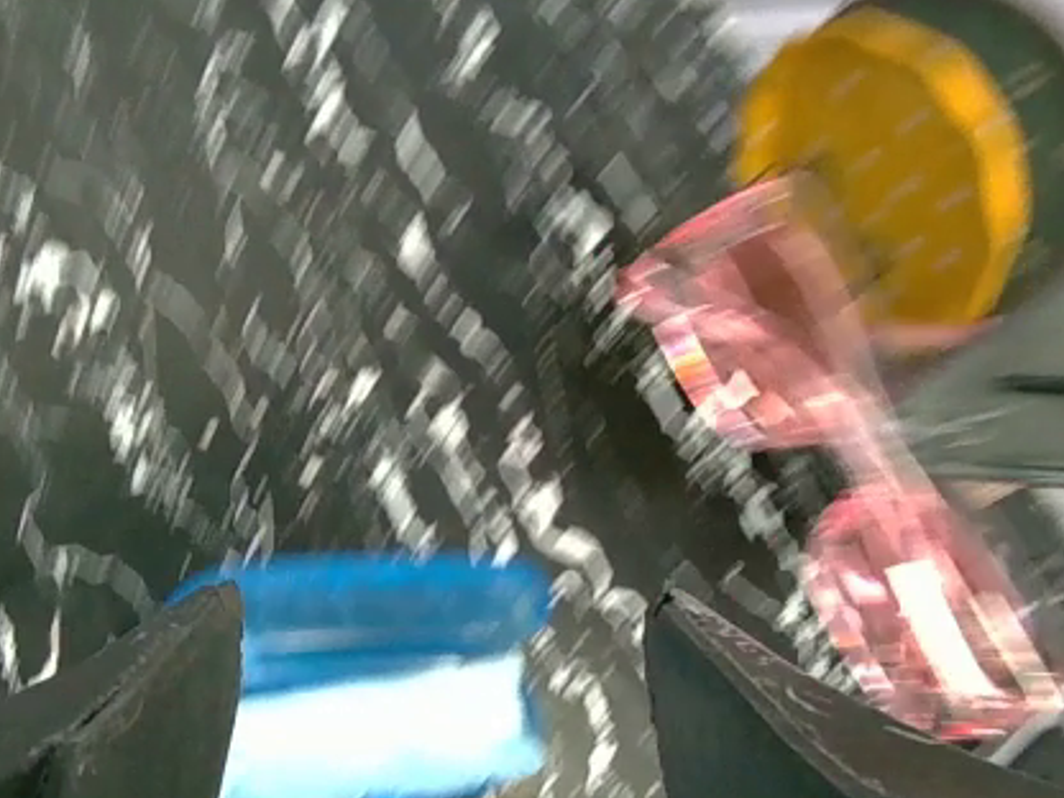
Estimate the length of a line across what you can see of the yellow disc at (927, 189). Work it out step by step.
Actual span ≈ 18.2 cm
Opposite edges: (785, 47), (1010, 272)
Span in pixels = √((1010 - 785)² + (272 - 47)²) = 318 px
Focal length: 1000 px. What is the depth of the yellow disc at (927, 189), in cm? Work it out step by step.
Distance = focal length · actual span / span in pixels = 1000 · 18.2 / 318 = 57.2 cm
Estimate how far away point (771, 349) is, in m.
0.245
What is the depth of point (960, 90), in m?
0.489
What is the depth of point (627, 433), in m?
0.551
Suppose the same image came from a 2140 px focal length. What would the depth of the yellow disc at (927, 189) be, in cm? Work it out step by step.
Distance = focal length · actual span / span in pixels = 2140 · 18.2 / 318 = 122.5 cm
